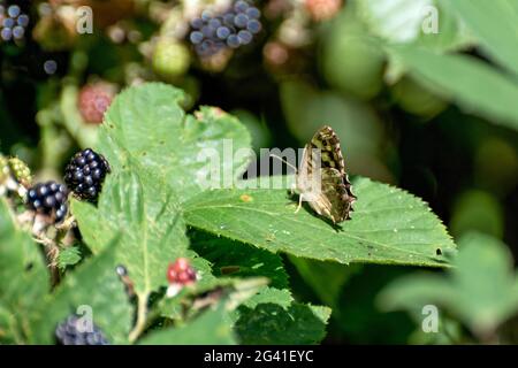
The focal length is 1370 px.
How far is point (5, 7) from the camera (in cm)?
56.7
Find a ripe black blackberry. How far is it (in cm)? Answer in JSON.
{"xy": [86, 174], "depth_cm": 37.2}
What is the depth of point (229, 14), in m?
0.59
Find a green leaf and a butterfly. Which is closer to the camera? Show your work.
Green leaf: pixel (315, 236), depth ≈ 38.6 cm
Butterfly: pixel (325, 177), depth ≈ 42.9 cm
Comparison: 38.6 < 42.9
Closer: green leaf
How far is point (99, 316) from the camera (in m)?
0.28
